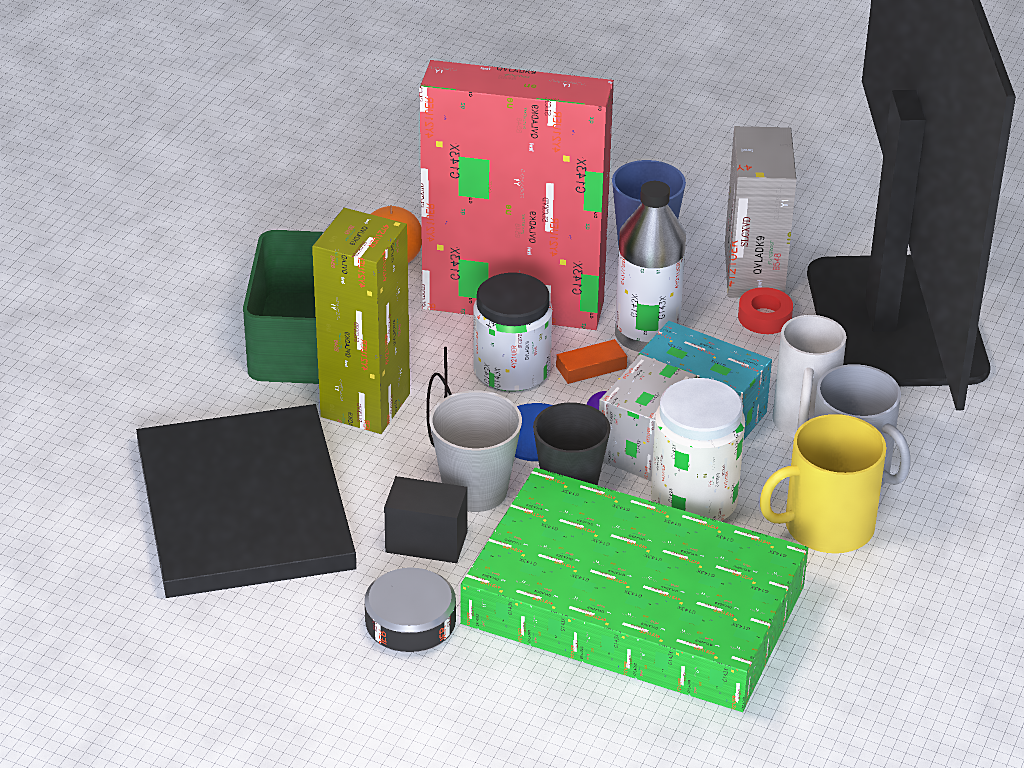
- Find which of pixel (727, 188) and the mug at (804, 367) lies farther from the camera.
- pixel (727, 188)
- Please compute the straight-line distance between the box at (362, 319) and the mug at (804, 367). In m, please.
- 0.44 m
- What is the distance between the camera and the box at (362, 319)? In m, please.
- 2.48 m
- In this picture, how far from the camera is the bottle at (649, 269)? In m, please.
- 2.60 m
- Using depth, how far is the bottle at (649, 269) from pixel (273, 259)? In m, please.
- 0.41 m
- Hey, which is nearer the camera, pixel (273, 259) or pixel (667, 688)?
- pixel (667, 688)
